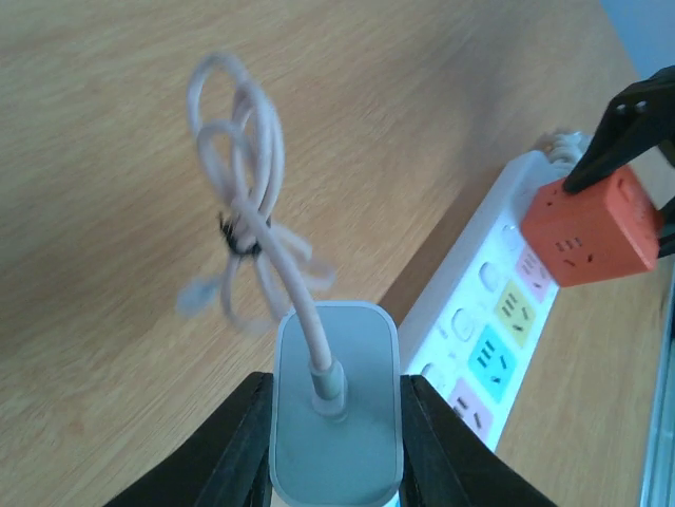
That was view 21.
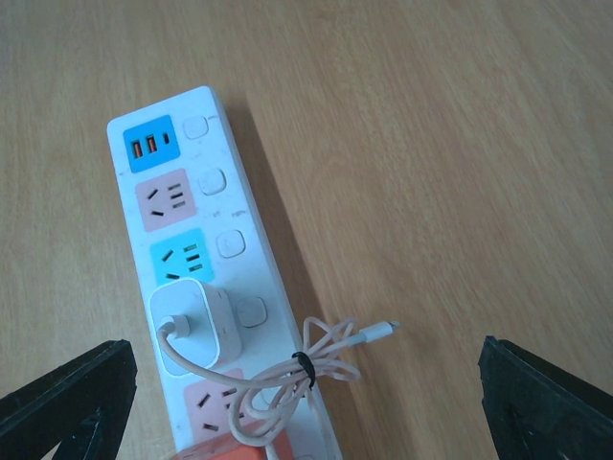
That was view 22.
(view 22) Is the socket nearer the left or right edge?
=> left
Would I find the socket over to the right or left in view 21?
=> right
